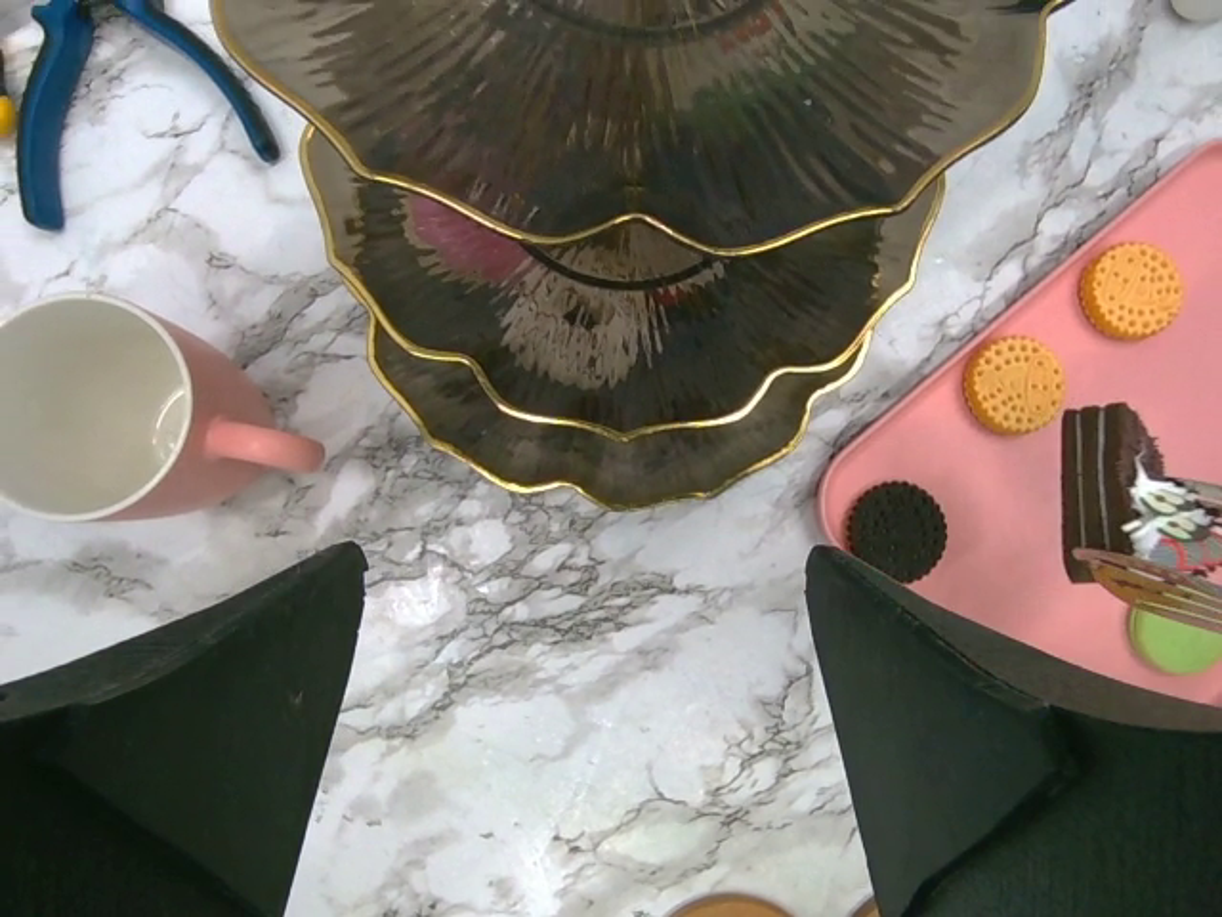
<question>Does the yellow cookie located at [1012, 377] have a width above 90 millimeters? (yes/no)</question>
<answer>No.</answer>
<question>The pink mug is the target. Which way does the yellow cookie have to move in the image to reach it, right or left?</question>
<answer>Left.</answer>
